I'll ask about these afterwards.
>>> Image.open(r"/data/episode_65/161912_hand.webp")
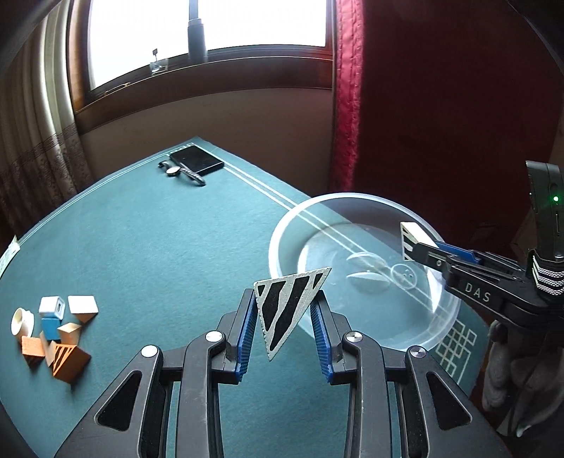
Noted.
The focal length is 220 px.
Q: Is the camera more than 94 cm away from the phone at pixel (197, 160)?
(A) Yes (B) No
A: (B) No
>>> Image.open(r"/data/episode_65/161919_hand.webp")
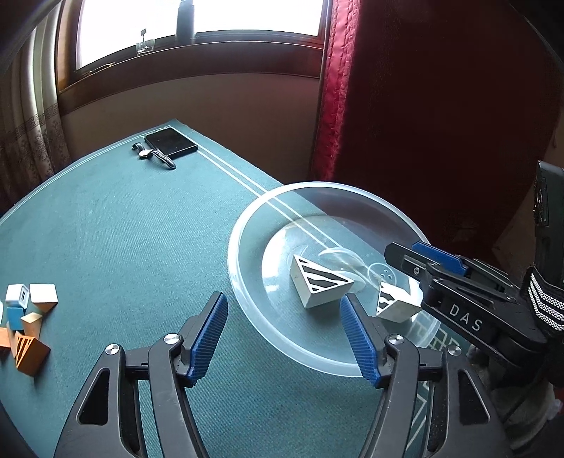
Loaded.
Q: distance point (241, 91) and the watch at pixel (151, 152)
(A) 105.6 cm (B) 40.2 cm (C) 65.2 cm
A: (B) 40.2 cm
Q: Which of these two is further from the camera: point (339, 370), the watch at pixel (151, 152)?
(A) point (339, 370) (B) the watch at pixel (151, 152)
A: (B) the watch at pixel (151, 152)
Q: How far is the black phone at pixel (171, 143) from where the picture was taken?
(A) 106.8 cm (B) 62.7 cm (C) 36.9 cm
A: (C) 36.9 cm
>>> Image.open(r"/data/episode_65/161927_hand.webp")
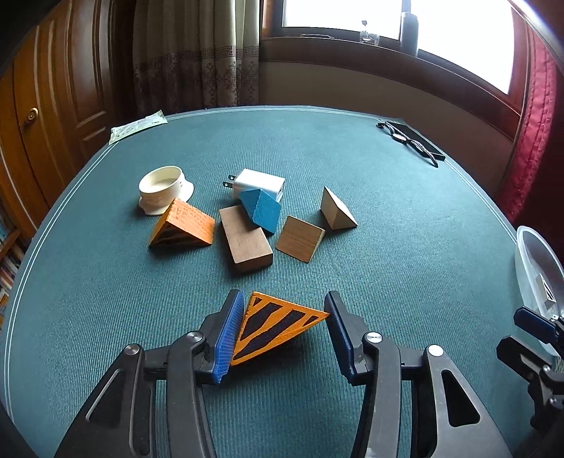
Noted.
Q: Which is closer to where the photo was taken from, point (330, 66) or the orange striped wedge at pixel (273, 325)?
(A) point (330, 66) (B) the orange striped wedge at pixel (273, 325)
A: (B) the orange striped wedge at pixel (273, 325)
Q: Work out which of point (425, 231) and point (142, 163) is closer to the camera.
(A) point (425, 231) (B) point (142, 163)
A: (A) point (425, 231)
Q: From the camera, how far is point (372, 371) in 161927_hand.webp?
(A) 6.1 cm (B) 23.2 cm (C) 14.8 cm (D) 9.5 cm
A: (A) 6.1 cm
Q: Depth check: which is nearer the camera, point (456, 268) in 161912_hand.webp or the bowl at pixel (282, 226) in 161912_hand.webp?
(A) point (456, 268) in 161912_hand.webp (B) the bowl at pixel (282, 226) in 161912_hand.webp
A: (A) point (456, 268) in 161912_hand.webp
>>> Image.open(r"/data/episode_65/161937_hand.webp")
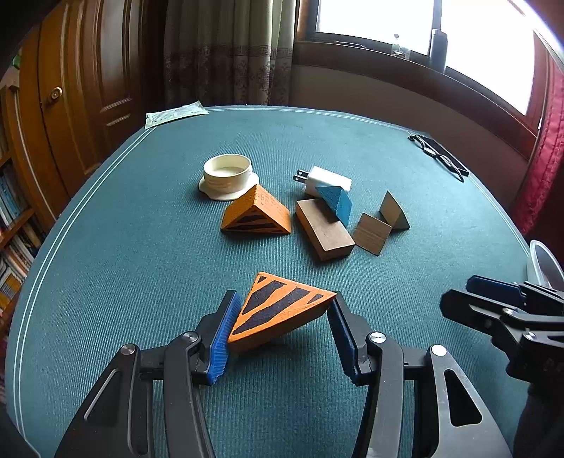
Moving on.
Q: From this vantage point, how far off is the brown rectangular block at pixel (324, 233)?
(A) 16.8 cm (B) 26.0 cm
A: (A) 16.8 cm
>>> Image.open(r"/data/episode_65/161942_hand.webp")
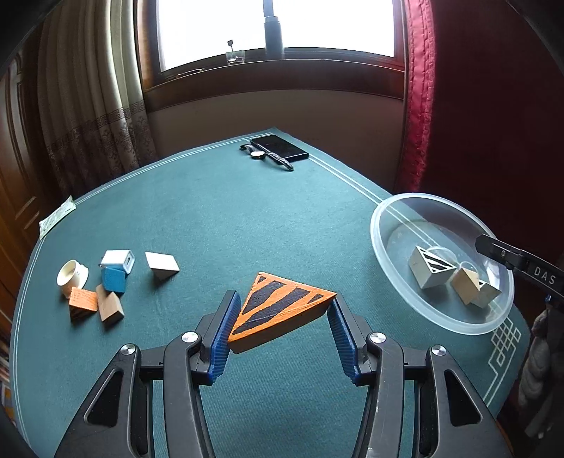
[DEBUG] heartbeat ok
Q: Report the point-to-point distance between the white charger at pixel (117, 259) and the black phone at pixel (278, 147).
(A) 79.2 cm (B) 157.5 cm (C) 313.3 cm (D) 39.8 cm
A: (D) 39.8 cm
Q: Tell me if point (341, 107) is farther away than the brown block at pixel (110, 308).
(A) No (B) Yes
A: (B) Yes
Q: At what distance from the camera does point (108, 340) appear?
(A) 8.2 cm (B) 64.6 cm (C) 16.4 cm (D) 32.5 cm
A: (C) 16.4 cm
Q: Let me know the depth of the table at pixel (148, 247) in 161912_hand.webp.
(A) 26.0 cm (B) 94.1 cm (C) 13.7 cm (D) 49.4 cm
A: (A) 26.0 cm
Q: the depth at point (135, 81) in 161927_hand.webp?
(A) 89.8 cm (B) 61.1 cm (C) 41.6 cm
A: (B) 61.1 cm
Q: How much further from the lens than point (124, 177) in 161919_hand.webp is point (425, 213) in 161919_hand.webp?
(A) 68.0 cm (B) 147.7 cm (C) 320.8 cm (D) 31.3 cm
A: (D) 31.3 cm
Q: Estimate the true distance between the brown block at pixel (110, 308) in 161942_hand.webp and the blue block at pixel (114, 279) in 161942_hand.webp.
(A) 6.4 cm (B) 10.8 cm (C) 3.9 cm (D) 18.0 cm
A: (C) 3.9 cm
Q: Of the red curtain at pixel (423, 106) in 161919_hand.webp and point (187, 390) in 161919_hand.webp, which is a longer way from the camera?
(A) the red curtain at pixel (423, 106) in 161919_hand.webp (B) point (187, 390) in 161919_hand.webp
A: (A) the red curtain at pixel (423, 106) in 161919_hand.webp
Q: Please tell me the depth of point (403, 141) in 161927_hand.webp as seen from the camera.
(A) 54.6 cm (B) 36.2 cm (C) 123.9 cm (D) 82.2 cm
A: (B) 36.2 cm
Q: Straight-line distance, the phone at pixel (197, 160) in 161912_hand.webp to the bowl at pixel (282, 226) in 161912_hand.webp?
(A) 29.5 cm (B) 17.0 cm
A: (A) 29.5 cm
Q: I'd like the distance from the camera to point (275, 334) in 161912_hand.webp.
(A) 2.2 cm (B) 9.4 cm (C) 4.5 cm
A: (B) 9.4 cm
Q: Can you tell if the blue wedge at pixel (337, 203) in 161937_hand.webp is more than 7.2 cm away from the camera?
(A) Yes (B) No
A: (A) Yes
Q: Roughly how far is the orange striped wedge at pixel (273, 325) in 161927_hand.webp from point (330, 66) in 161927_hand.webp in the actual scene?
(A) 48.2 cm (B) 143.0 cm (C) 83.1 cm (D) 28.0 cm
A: (C) 83.1 cm
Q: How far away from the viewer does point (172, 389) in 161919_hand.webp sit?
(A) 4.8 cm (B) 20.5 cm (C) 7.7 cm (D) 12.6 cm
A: (A) 4.8 cm
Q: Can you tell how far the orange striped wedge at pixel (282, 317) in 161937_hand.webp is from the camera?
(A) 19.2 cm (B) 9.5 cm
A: (B) 9.5 cm
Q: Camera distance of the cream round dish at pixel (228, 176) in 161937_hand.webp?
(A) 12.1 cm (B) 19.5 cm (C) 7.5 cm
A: (B) 19.5 cm
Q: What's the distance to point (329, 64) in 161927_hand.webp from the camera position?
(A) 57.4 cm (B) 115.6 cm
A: (A) 57.4 cm
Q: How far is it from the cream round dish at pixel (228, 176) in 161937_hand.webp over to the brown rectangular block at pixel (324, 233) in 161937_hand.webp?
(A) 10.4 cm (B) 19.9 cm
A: (A) 10.4 cm
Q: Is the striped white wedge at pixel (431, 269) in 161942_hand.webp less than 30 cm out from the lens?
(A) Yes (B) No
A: (A) Yes
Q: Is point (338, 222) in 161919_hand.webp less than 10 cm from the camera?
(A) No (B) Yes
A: (A) No
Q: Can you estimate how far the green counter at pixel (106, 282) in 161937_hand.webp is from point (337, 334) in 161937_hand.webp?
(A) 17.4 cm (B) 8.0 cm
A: (A) 17.4 cm
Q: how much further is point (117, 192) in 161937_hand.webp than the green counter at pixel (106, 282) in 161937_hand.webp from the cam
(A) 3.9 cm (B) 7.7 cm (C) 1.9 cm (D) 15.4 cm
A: (B) 7.7 cm
